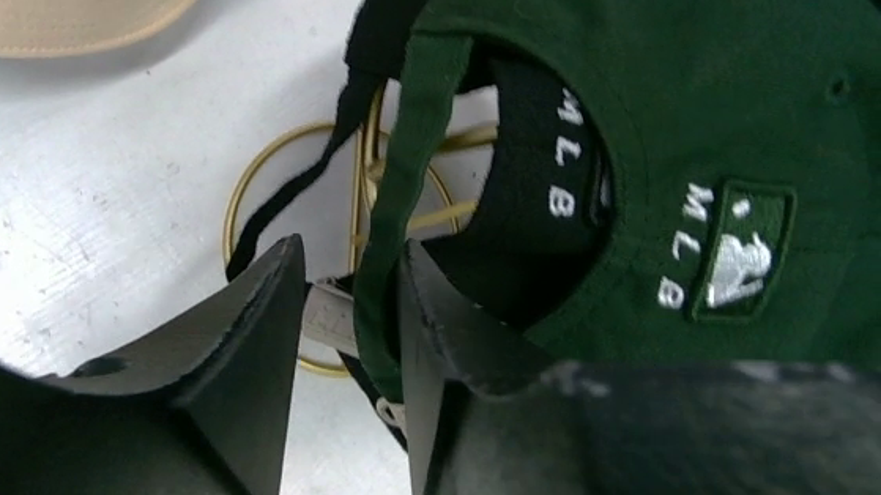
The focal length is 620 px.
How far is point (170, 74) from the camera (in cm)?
32.9
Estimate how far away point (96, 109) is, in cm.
31.0
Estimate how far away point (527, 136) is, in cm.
14.4
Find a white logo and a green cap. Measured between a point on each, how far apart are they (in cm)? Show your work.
White logo: pixel (739, 264), depth ≈ 13.2 cm
Green cap: pixel (711, 43), depth ≈ 13.0 cm
Gap in the image plane ≈ 4.7 cm
Depth gap = 13.2 - 13.0 = 0.2 cm
Straight-line distance = sqrt(gap in the image plane^2 + depth gap^2) = sqrt(4.7^2 + 0.2^2) = 4.7 cm
